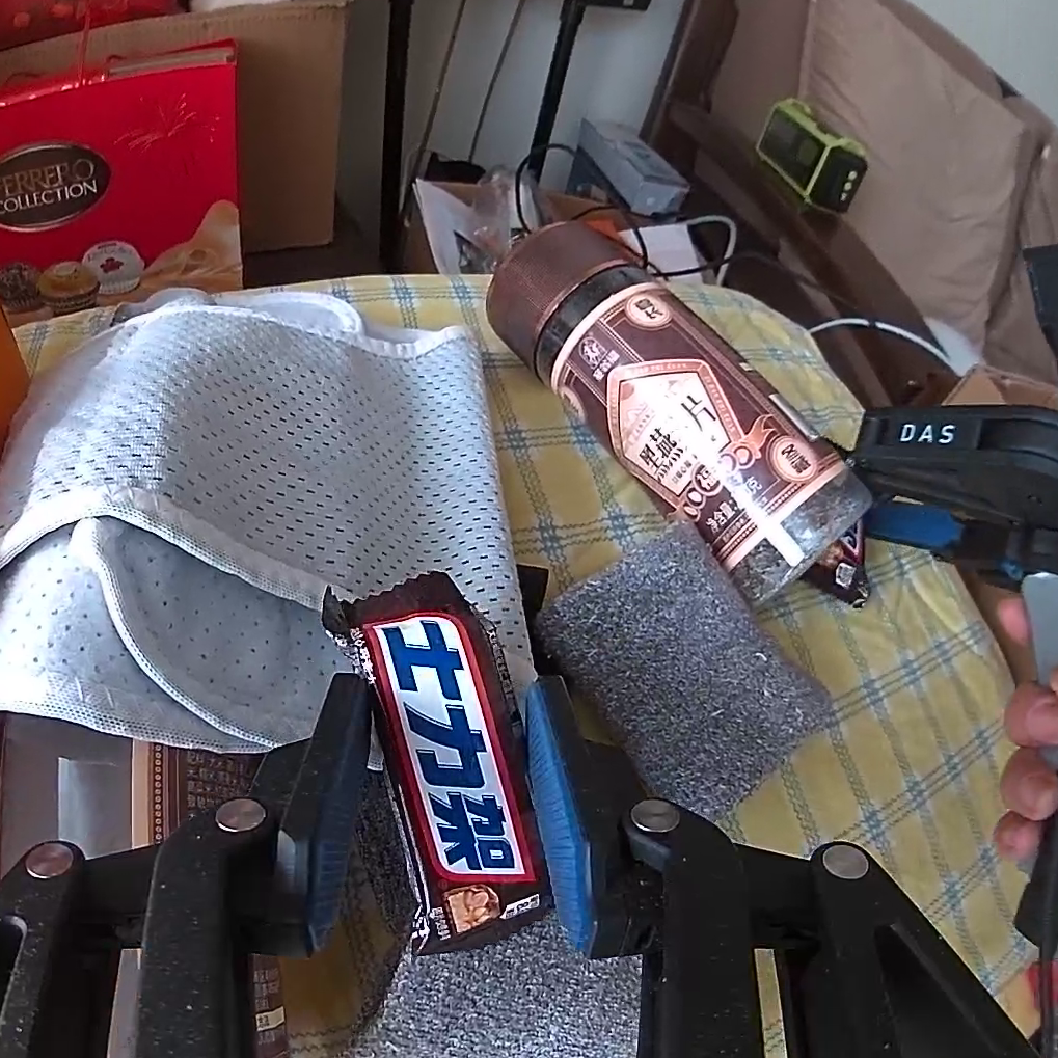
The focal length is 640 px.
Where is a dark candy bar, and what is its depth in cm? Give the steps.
Location: (430, 656)
Edge pixels: (387, 774), (520, 738)
Size in pixels = √((520 − 387)² + (774 − 738)²) = 138 px
Physical size ≈ 2.5 cm
Distance from the camera = focal length × physical size ÷ size in pixels = 640 × 2.5 ÷ 138 = 11.6 cm
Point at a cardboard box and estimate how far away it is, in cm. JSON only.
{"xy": [292, 42], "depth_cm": 40.8}
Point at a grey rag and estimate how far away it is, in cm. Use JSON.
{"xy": [511, 1040], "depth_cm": 10.7}
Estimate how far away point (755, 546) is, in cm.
18.1
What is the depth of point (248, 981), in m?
0.055
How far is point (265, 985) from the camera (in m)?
0.098
